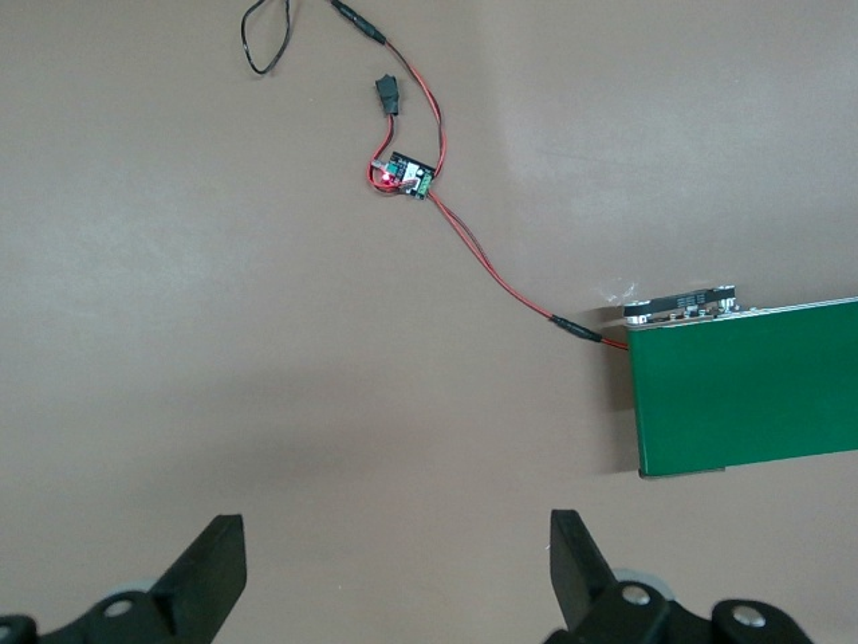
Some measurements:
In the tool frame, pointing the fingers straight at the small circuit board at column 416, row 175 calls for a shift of 8 millimeters to the left and 188 millimeters up.
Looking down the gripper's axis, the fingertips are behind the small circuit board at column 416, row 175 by 396 millimeters.
